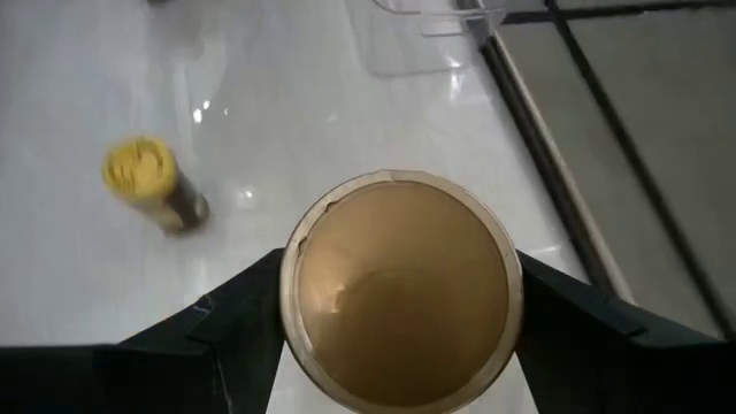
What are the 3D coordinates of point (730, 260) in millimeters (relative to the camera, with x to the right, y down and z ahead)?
(1258, 187, 1277)

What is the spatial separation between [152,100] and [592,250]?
514mm

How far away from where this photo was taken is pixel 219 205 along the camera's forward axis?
38.4 cm

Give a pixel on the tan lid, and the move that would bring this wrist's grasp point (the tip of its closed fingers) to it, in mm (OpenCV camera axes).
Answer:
[399,289], offset (-2, 2, -19)

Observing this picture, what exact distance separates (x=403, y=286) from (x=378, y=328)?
1.1 centimetres

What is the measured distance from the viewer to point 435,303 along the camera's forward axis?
9.0 cm

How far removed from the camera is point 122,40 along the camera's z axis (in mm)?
445

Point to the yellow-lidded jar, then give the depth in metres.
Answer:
(153,182), 0.272 metres

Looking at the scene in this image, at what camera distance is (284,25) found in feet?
1.585

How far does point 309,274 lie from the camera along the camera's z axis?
91 millimetres

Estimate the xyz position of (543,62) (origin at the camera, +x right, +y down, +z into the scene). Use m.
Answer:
(0.742, -0.598, 1.549)

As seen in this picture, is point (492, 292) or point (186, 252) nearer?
point (492, 292)

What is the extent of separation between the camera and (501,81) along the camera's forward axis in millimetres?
479

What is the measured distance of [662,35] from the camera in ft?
5.509

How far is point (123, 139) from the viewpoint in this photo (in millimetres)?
398

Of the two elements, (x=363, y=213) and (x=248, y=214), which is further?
(x=248, y=214)

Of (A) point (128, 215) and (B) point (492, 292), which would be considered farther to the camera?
(A) point (128, 215)

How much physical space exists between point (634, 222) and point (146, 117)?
1.498 m

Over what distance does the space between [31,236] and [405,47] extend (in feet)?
1.514
